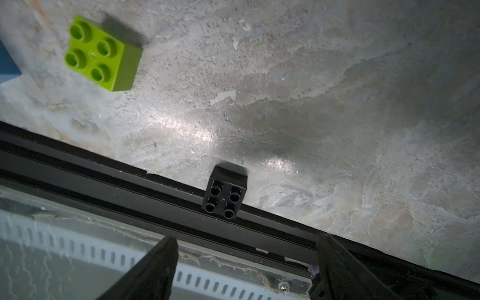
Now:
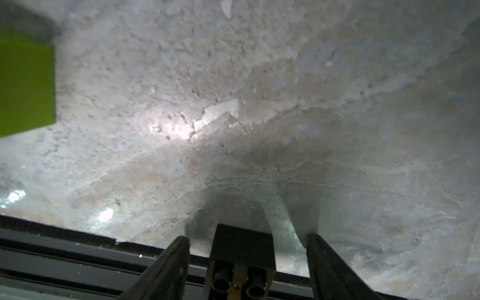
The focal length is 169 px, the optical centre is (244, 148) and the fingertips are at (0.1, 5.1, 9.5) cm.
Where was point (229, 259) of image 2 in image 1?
[220, 180]
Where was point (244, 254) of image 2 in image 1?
[230, 180]
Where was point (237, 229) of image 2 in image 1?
[226, 170]
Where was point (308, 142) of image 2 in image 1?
[271, 119]
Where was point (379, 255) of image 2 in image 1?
[310, 198]
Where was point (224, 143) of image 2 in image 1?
[225, 113]
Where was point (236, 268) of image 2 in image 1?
[223, 186]
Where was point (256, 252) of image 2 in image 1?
[236, 181]
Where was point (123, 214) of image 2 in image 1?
[156, 153]
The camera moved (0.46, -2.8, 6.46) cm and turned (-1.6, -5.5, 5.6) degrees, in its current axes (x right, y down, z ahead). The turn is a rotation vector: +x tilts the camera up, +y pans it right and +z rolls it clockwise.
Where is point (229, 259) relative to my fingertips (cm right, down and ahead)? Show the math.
In image 1: (220, 180)
Lens distortion: small
Corrected for the turn = (220, 180) rotated by (1.6, 5.5, -5.6) degrees = (239, 176)
Disparity in y = 176 − 259 = -83 px
Pixels from centre = 176 − 148 = 28 px
Depth = (focal length × move down − pixels from centre × move ahead) / disparity = (169 × (-2.8) − 28 × 6.46) / (-83) = (-473.2 − 180.88) / (-83) = -654.08 / (-83) = 7.9 cm
Right of the camera ≈ -0.7 cm
Down from the camera ≈ 4.8 cm
From the fingertips = (right, down, depth) − fingertips = (-0.7, 4.8, 7.9) − (0.1, 5.1, 9.5) = (-0.8, -0.3, -1.6) cm
If I closed now, would that point be between the fingertips? yes
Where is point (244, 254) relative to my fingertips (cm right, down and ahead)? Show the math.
In image 1: (230, 180)
Lens distortion: small
Corrected for the turn = (230, 180) rotated by (1.6, 5.5, -5.6) degrees = (249, 175)
Disparity in y = 175 − 254 = -79 px
Pixels from centre = 175 − 148 = 27 px
Depth = (focal length × move down − pixels from centre × move ahead) / disparity = (169 × (-2.8) − 27 × 6.46) / (-79) = (-473.2 − 174.42) / (-79) = -647.62 / (-79) = 8.2 cm
Right of the camera ≈ 0.0 cm
Down from the camera ≈ 4.8 cm
From the fingertips = (right, down, depth) − fingertips = (0.0, 4.8, 8.2) − (0.1, 5.1, 9.5) = (-0.1, -0.3, -1.3) cm
If I closed now, would that point be between the fingertips? yes
